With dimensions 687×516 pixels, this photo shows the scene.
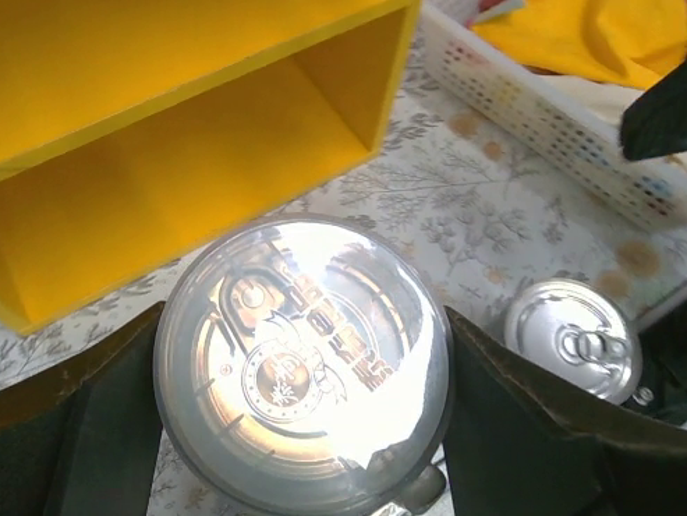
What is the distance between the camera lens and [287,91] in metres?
0.524

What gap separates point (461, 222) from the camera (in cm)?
50.0

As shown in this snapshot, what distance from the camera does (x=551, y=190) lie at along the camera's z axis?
1.719 ft

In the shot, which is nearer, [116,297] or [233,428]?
[233,428]

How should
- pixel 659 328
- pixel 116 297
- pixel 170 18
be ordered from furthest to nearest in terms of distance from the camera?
1. pixel 659 328
2. pixel 116 297
3. pixel 170 18

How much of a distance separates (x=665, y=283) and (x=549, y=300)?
209mm

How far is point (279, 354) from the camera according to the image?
11.2 cm

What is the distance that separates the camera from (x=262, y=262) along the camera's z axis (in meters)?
0.120

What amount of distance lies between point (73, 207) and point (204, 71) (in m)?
0.227

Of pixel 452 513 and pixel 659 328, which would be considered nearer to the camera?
pixel 452 513

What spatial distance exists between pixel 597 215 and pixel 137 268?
418mm

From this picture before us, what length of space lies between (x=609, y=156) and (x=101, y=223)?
0.429 meters

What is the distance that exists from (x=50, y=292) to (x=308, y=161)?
24.5 cm

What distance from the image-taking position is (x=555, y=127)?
0.477m

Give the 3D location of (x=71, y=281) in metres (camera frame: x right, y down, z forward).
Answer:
(-0.220, 0.019, 0.426)

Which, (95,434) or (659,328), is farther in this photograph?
(659,328)

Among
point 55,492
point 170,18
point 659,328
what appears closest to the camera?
point 55,492

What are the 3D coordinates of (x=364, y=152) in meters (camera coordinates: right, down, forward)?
(0.019, -0.098, 0.504)

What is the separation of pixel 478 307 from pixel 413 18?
23.7 cm

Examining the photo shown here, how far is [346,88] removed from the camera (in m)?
0.479

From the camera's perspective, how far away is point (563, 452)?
0.063 m

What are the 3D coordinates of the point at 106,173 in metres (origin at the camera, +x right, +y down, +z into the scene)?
(-0.211, -0.075, 0.469)

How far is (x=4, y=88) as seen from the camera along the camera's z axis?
279mm
